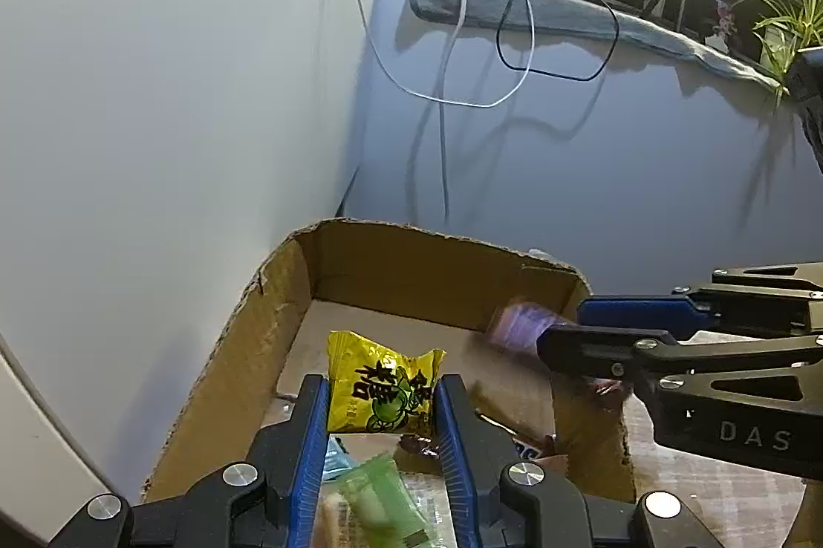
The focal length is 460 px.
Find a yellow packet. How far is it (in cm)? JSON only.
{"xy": [381, 388], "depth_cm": 11.7}
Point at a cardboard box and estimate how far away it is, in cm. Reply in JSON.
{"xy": [438, 281], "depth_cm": 27.1}
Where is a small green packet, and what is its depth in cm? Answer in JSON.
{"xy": [373, 489], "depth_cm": 16.2}
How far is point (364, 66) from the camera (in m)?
0.579
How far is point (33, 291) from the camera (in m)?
0.112
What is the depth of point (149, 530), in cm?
6.3
